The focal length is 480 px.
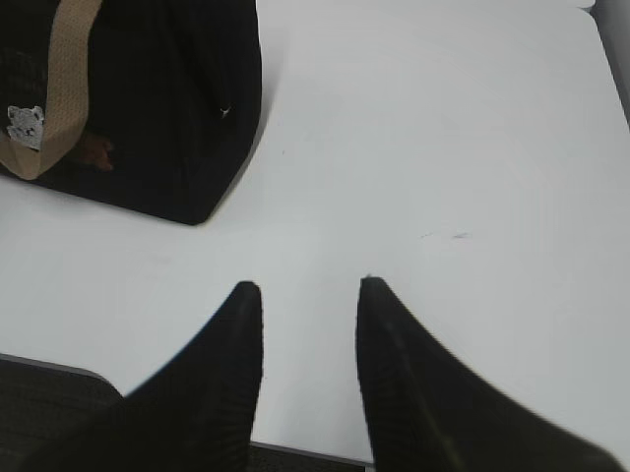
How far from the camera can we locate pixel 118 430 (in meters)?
0.062

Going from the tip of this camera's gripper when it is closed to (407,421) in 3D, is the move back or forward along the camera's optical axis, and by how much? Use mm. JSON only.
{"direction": "back", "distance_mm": 48}

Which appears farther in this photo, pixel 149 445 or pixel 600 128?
pixel 600 128

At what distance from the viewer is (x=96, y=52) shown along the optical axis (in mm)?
265

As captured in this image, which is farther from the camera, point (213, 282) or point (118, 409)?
point (213, 282)

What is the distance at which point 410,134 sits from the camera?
0.452 meters

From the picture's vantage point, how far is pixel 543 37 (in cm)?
54.1

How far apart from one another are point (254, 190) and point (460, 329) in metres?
0.196

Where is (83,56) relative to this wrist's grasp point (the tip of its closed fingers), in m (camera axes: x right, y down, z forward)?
(-0.125, -0.113, 0.142)

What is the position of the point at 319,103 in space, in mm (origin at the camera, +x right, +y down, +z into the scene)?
(2, -111, 468)

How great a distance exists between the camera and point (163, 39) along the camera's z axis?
25.8cm

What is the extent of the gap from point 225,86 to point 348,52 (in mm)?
223

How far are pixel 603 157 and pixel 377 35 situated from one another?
0.257m

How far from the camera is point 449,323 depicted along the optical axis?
353mm

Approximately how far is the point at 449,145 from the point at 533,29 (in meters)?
0.215

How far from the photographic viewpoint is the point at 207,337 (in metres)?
0.089

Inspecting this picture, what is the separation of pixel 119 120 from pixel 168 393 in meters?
0.266

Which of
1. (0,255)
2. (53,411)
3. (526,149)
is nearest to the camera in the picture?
(53,411)

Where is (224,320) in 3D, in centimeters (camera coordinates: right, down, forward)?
(-1.8, 2.0, 9.5)

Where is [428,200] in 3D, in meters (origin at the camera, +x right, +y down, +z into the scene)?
(0.095, -0.015, 0.412)

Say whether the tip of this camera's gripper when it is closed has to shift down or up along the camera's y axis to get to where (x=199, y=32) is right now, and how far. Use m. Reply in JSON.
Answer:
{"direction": "up", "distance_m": 0.130}

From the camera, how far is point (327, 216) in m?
0.397

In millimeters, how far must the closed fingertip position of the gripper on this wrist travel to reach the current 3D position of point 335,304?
238

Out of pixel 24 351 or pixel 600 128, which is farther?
pixel 600 128

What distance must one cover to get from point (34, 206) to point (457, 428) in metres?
0.406

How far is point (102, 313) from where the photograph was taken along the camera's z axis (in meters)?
0.342

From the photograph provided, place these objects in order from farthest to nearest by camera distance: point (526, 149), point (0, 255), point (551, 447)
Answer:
1. point (526, 149)
2. point (0, 255)
3. point (551, 447)
